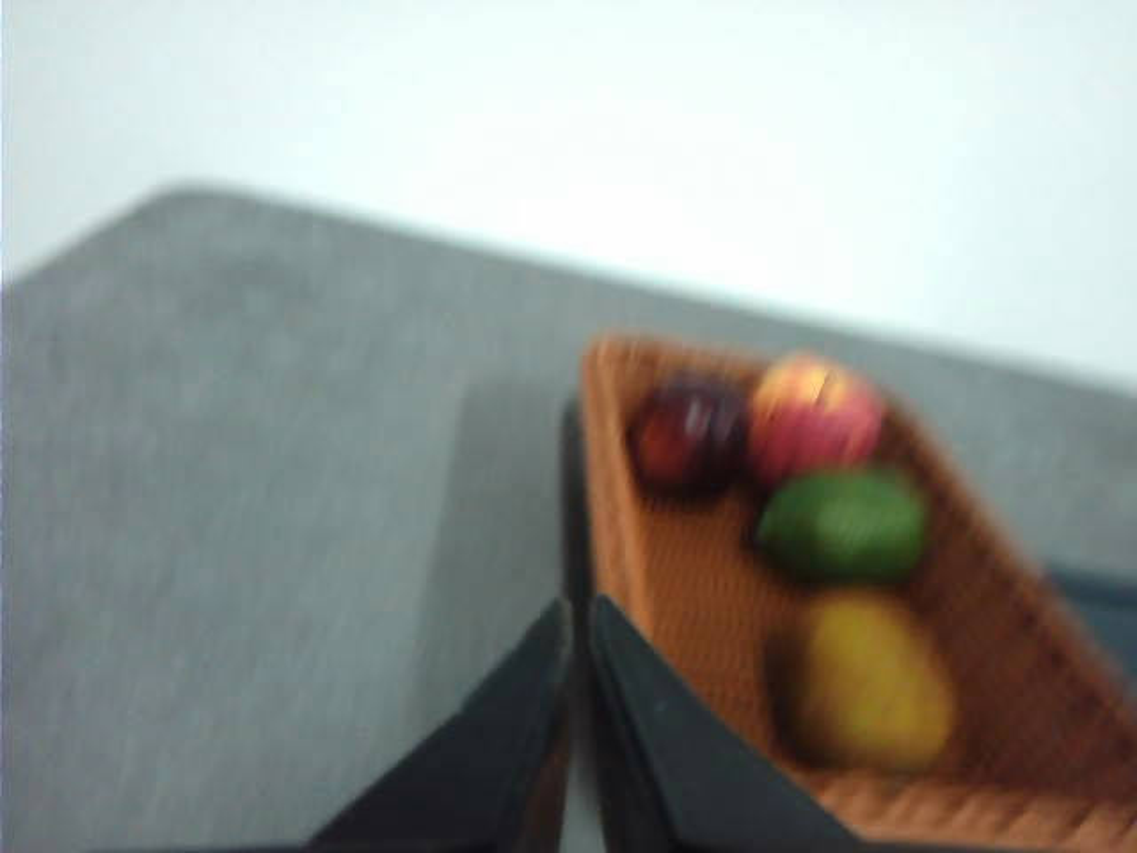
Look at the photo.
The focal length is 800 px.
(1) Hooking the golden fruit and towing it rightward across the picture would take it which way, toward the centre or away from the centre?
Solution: Away from the centre
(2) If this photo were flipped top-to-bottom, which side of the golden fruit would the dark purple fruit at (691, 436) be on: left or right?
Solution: Left
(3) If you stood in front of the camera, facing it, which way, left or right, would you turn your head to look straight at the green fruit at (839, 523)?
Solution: Left
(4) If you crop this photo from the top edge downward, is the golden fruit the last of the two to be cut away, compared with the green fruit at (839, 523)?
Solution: Yes
